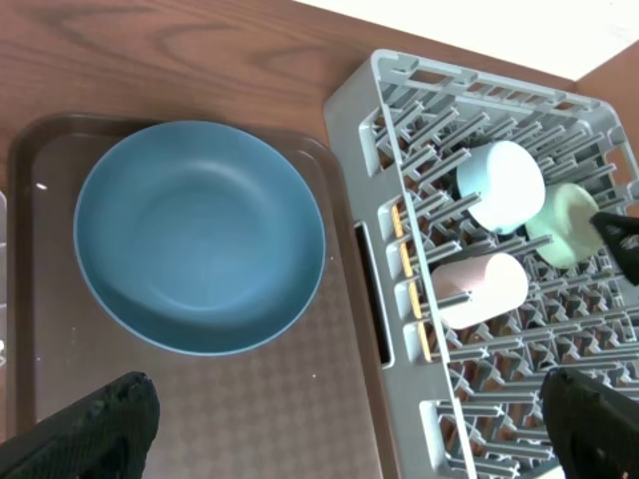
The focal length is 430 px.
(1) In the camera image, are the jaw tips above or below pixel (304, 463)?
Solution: above
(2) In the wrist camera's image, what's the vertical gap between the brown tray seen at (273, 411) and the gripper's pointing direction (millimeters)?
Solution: 234 mm down
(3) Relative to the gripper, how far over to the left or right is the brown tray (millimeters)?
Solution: 65 mm left
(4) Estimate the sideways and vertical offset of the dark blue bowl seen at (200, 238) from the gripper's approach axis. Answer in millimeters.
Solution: 134 mm left, 101 mm down
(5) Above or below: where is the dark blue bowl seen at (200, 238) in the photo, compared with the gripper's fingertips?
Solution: above
